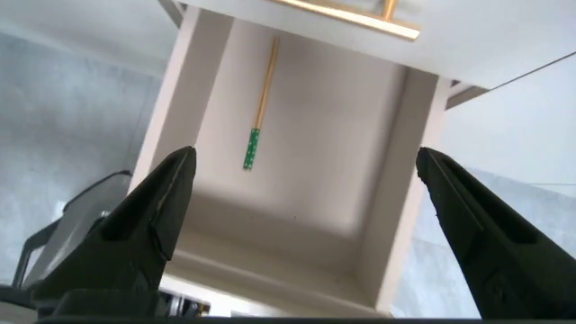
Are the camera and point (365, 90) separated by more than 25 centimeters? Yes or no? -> Yes
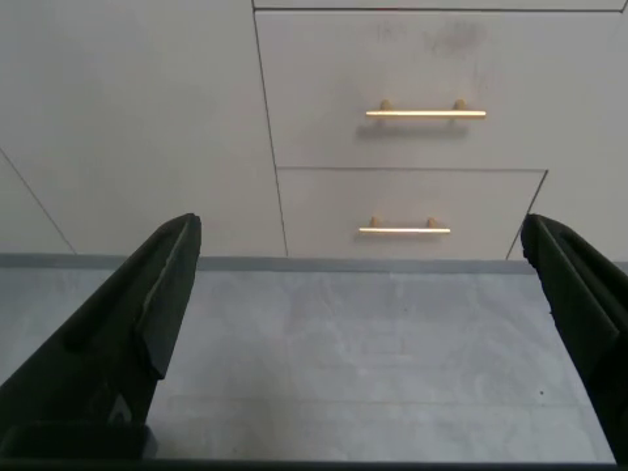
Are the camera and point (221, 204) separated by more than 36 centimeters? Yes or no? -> Yes
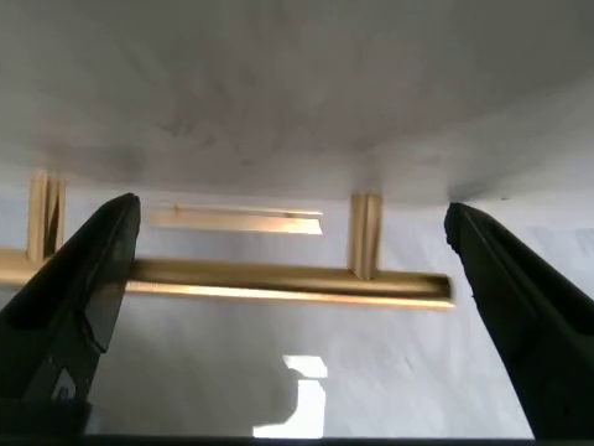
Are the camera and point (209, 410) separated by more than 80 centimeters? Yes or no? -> No
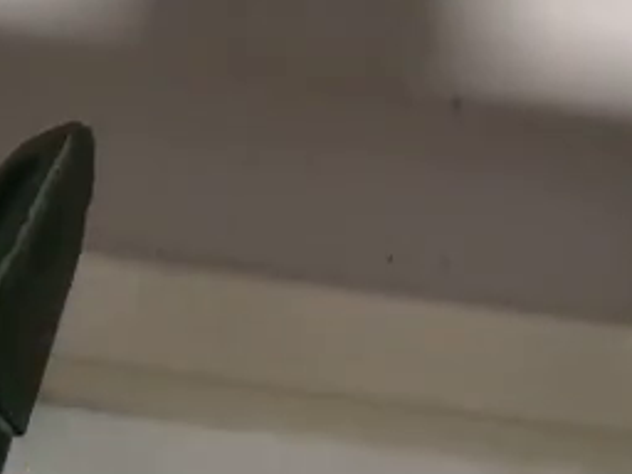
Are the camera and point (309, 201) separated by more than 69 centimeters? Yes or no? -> No
